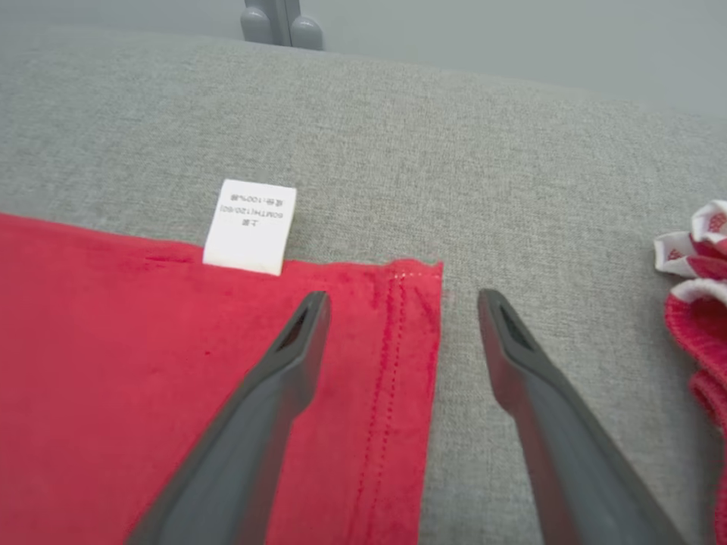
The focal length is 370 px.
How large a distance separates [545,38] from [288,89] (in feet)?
1.314

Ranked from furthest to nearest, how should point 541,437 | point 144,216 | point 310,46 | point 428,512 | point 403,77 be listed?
point 310,46, point 403,77, point 144,216, point 428,512, point 541,437

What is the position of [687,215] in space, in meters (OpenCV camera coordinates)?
(0.159, -0.028, 0.170)

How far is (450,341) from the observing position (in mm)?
131

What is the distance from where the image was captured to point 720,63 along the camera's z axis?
414 millimetres

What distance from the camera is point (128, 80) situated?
199mm

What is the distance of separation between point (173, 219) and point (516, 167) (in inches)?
6.13

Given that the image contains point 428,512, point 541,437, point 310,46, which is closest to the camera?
point 541,437

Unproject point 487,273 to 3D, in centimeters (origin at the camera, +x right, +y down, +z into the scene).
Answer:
(4.9, 0.0, 14.6)

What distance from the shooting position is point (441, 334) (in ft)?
0.433

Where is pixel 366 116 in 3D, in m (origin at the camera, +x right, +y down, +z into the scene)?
(0.002, -0.081, 0.193)

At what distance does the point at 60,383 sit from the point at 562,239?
0.189 meters

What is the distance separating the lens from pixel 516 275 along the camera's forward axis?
0.146 meters

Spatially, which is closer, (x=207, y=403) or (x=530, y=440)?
(x=530, y=440)

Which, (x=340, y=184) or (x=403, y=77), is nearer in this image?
(x=340, y=184)

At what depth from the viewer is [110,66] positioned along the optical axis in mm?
205

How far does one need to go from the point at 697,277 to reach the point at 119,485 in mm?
204

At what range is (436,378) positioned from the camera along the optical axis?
12.4cm

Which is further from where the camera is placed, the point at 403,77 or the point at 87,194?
the point at 403,77

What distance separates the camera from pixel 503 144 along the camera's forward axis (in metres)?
0.188

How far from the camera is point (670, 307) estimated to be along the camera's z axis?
0.123m

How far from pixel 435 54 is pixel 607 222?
0.411 m

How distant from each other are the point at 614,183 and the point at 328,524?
0.192 m
